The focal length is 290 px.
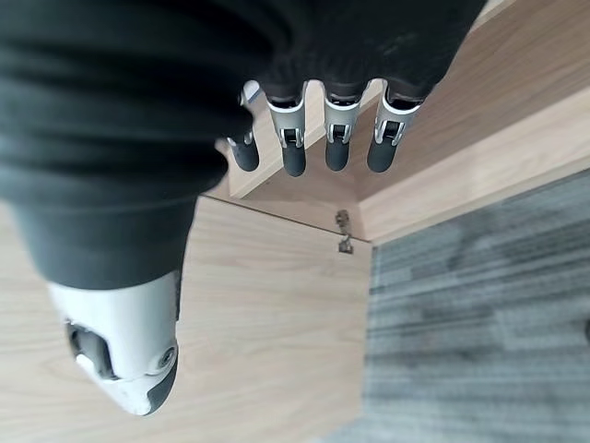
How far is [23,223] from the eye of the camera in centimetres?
4.7

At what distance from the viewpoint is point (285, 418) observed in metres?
0.529

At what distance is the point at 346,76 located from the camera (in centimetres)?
7.9

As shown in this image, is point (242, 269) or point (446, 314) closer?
point (242, 269)

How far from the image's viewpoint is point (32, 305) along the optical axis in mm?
304

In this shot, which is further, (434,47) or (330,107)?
(330,107)

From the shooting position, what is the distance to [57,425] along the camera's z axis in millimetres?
313

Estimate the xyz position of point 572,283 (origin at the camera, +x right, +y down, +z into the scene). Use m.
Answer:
(0.499, 0.084, 0.495)

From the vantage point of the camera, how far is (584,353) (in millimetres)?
472

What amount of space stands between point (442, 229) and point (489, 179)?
0.144 meters

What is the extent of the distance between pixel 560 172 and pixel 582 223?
98 millimetres

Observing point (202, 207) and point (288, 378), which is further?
point (288, 378)

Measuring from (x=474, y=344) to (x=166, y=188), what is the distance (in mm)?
711

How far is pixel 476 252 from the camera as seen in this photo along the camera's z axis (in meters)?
0.604

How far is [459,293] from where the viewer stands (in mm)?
617

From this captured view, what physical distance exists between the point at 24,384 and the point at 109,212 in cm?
37.4

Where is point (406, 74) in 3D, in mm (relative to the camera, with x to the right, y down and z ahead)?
(35, -44, 81)

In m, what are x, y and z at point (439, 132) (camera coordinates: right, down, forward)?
(0.333, -0.213, 0.615)

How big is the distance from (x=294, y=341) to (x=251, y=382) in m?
0.110

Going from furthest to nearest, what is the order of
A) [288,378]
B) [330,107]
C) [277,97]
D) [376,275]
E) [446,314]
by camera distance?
[376,275] > [446,314] > [288,378] > [330,107] > [277,97]

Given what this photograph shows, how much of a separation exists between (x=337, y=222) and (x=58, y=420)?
0.558m

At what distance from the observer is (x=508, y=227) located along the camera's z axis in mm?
570

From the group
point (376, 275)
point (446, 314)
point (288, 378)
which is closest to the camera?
point (288, 378)
